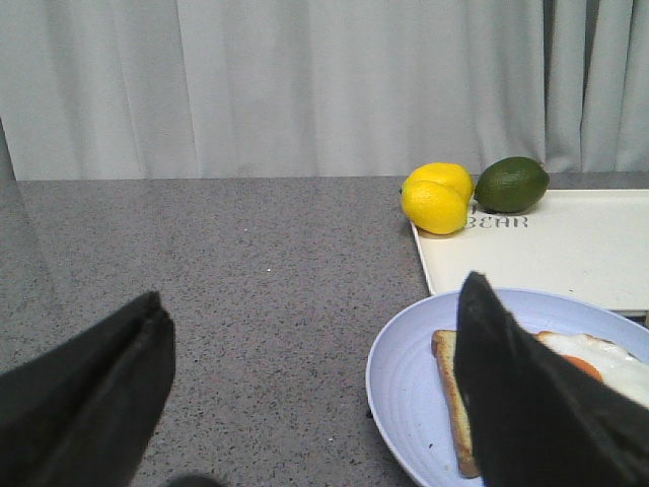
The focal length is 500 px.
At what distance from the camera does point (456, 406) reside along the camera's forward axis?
32.2 centimetres

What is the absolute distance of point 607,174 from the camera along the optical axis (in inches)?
29.74

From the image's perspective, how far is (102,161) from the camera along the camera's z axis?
0.77m

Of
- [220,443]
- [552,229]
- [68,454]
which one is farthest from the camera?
[552,229]

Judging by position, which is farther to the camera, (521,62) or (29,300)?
(521,62)

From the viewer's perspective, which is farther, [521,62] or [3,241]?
[521,62]

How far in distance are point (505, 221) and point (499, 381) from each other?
552 mm

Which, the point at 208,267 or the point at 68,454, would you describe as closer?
the point at 68,454

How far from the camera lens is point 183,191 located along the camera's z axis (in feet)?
2.42

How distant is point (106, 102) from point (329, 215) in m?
0.37

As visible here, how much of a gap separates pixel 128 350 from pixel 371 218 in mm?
560

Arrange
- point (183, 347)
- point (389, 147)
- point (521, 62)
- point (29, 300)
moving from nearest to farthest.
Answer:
point (183, 347)
point (29, 300)
point (521, 62)
point (389, 147)

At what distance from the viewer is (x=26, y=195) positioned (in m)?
0.74

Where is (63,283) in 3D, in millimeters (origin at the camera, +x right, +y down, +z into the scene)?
(-269, 64, 515)

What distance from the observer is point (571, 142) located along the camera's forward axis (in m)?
0.74

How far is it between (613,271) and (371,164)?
37.6cm

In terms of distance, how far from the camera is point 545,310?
1.361ft

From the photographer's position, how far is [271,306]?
0.47m

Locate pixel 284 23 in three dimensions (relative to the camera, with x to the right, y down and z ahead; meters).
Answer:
(-0.056, -0.270, 0.684)

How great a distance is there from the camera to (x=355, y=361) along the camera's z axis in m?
0.40

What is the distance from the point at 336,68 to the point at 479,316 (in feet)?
2.16

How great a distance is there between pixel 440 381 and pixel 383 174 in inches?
18.00

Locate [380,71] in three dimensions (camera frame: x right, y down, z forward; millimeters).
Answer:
(79, -213, 711)
